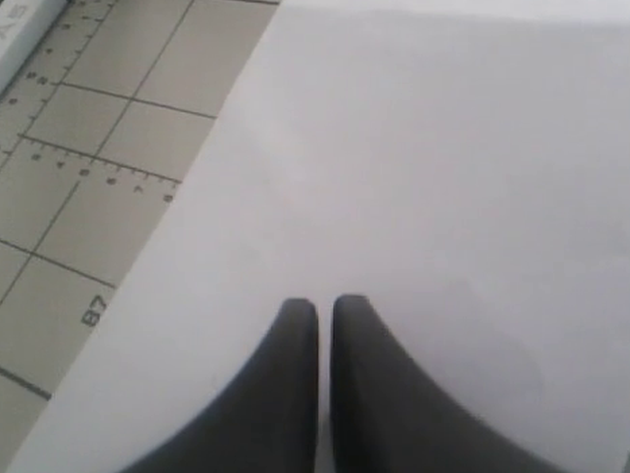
Prompt: Is it pixel (563, 239) or pixel (319, 142) that's farther from the camera?
Response: pixel (319, 142)

Prompt: Give me the direct distance from pixel (470, 15) to the paper located at (475, 147).
Response: about 4.1 cm

Prompt: For this image, determine the depth of the paper located at (475, 147).
Response: about 15.0 cm

Prompt: In this picture, how far from the camera is pixel (402, 18)?
Response: about 17.2 cm

Prompt: So how far away from us is pixel (111, 33) in this picture?
Response: about 20.5 cm

Prompt: Pixel (470, 15) is how far from the camera?
Response: about 16.7 cm

Prompt: Report the depth value at pixel (186, 38).
Response: about 19.3 cm

Prompt: the depth at pixel (235, 160)?
Response: about 16.7 cm

